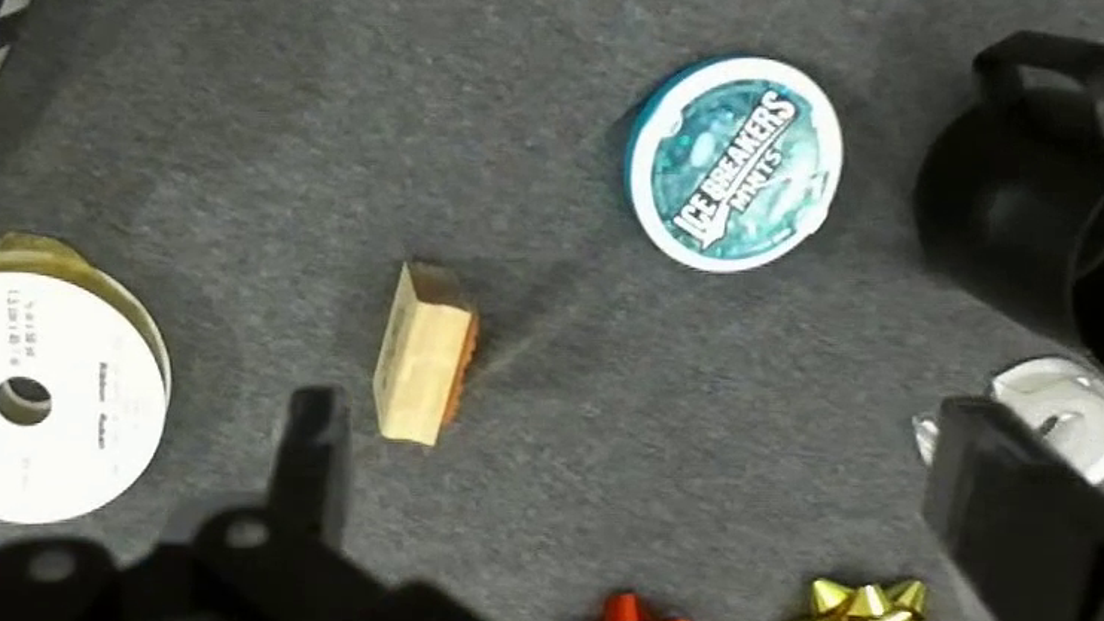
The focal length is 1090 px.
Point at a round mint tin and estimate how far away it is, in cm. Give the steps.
Position in the image: (735, 151)
Opposite edges: (627, 164), (841, 164)
Span in the image = 841 − 627 = 214 px
Physical span ≈ 7.9 cm
Distance = focal length × physical span ÷ span in the image = 1090 × 7.9 ÷ 214 = 40.2 cm
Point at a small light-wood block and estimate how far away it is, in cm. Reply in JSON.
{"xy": [430, 319], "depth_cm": 36.5}
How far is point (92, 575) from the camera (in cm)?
10.6
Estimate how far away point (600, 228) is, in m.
0.41
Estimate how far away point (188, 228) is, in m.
0.40
